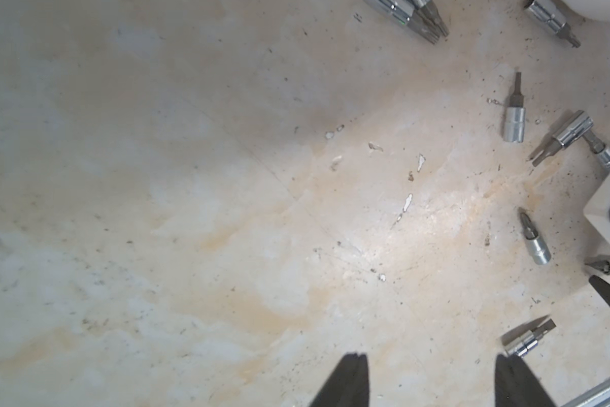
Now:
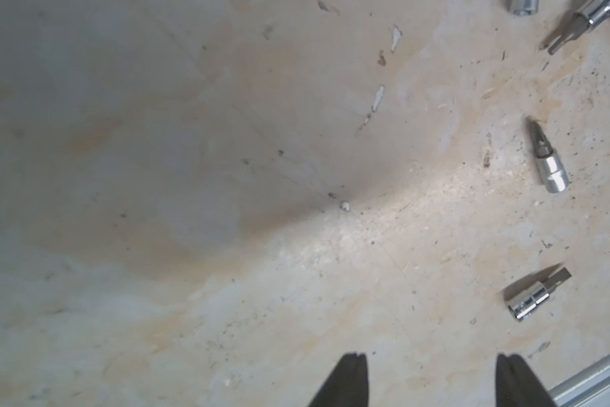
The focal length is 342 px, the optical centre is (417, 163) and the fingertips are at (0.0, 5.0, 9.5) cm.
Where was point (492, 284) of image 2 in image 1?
[492, 332]
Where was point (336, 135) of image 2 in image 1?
[377, 229]
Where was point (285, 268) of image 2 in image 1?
[338, 323]
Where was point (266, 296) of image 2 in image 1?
[323, 343]
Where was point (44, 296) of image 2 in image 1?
[178, 344]
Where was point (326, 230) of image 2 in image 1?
[368, 295]
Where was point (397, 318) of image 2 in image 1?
[418, 358]
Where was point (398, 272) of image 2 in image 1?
[419, 324]
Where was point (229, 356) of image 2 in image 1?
[295, 387]
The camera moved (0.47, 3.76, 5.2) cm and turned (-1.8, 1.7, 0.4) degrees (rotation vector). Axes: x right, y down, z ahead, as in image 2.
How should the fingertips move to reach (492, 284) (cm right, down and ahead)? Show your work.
In image 1: (492, 332)
Lens distortion: small, but non-square pixels can throw off triangulation
Depth by eye ≈ 17.2 cm
Right of the camera ≈ 3.8 cm
Down from the camera ≈ 5.7 cm
Offset = (right, down, depth) - fingertips = (3.8, 5.7, 17.2) - (0.0, 5.0, 9.5) = (3.8, 0.7, 7.7) cm
If I closed now, would that point be between the fingertips? no
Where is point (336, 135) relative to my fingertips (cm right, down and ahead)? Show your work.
In image 1: (377, 229)
Lens distortion: small, but non-square pixels can throw off triangulation
Depth by eye ≈ 13.0 cm
Right of the camera = (x - centre x) * depth / focal length = (336 - 417) * 13.0 / 342 = -3.1 cm
Down from the camera = (y - centre y) * depth / focal length = (135 - 163) * 13.0 / 342 = -1.1 cm
Offset = (right, down, depth) - fingertips = (-3.1, -1.1, 13.0) - (0.0, 5.0, 9.5) = (-3.1, -6.1, 3.5) cm
If I closed now, would that point be between the fingertips? no
